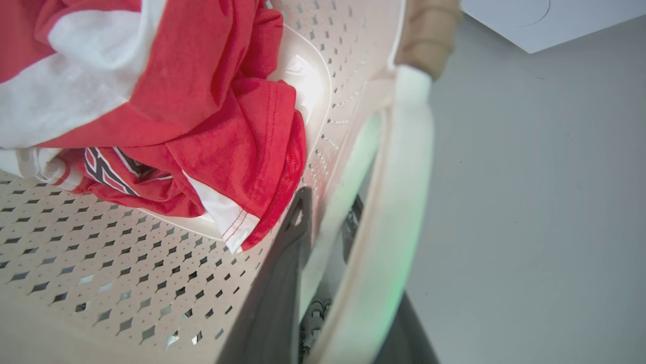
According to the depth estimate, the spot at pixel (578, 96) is 40.6 centimetres from the camera.
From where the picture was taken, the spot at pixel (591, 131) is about 40.9 centimetres away.
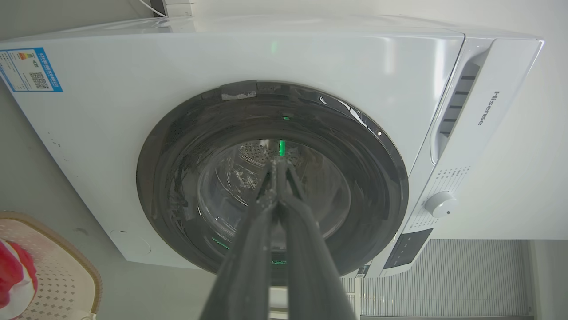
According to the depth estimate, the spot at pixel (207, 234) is 46.9 centimetres from the camera.
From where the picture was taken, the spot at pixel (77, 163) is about 43.8 centimetres away.
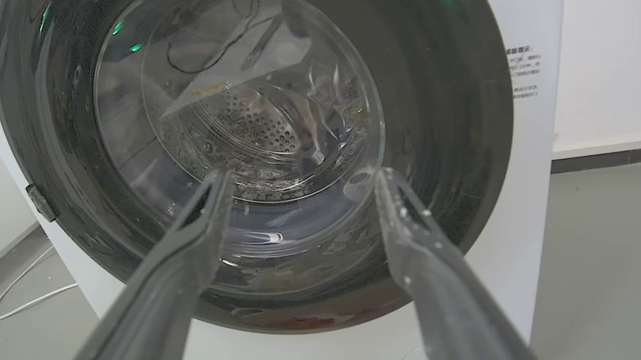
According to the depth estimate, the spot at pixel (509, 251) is 39.6 centimetres from the camera.
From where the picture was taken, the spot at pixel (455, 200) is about 32.6 centimetres away.
